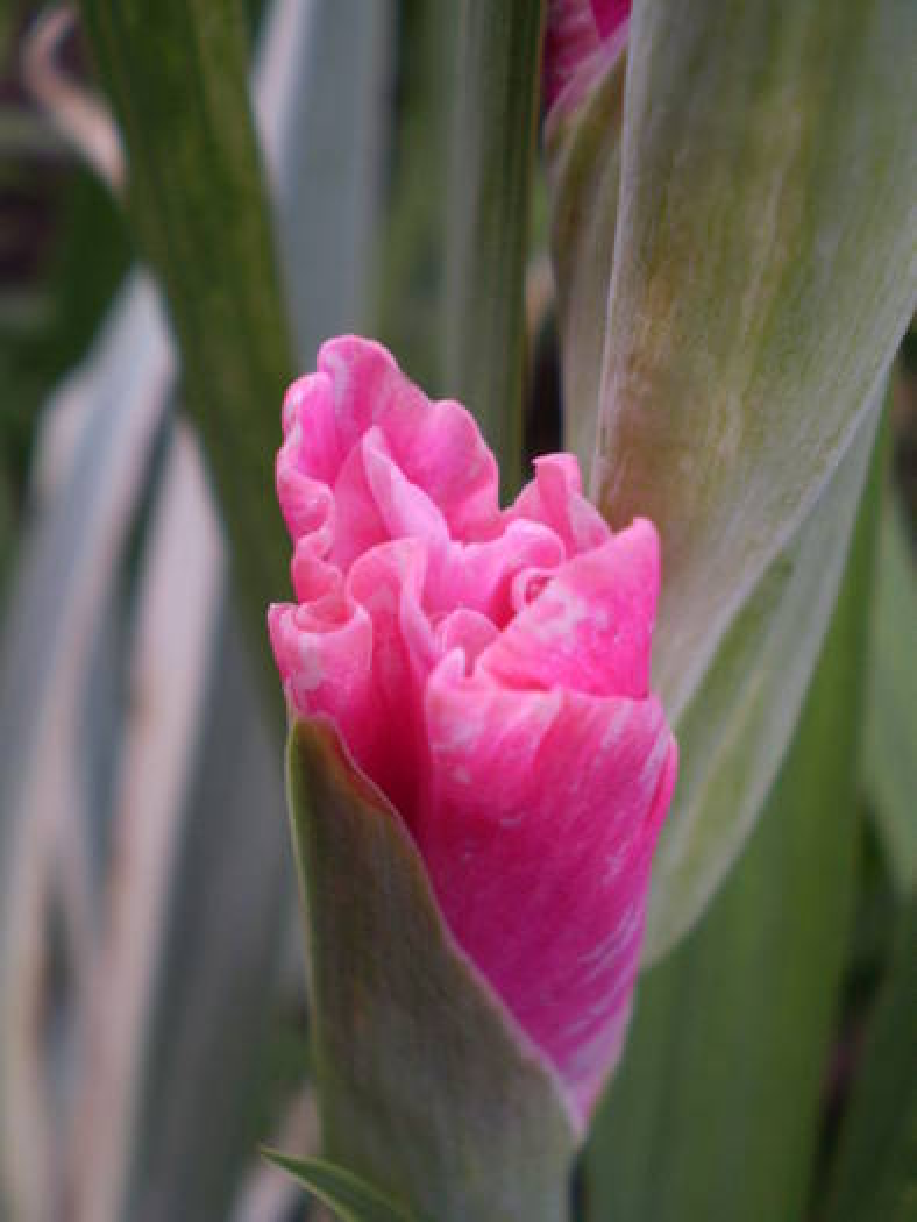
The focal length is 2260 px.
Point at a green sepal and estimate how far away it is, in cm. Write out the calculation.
Pixel: (413, 1020)
Endpoints: (292, 727), (501, 1220)
Size in pixels = √((501 − 292)² + (1220 − 727)²) = 535 px
Physical size ≈ 4.0 cm
Depth = focal length × physical size ÷ size in pixels = 2260 × 4.0 ÷ 535 = 16.9 cm
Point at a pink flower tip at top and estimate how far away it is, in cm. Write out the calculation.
Pixel: (485, 687)
Endpoints: (345, 338), (617, 1057)
Size in pixels = √((617 − 345)² + (1057 − 338)²) = 769 px
Physical size ≈ 5.1 cm
Depth = focal length × physical size ÷ size in pixels = 2260 × 5.1 ÷ 769 = 15.0 cm
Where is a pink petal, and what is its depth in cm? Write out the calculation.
Pixel: (545, 850)
Endpoints: (522, 692), (587, 1106)
Size in pixels = √((587 − 522)² + (1106 − 692)²) = 419 px
Physical size ≈ 2.8 cm
Depth = focal length × physical size ÷ size in pixels = 2260 × 2.8 ÷ 419 = 15.1 cm
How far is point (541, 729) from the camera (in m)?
0.14
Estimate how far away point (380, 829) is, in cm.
15.2
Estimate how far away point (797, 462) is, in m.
0.16
